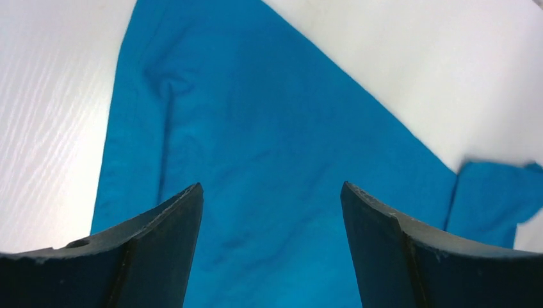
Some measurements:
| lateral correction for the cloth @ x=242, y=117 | Left |
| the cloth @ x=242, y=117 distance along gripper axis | 93 mm |
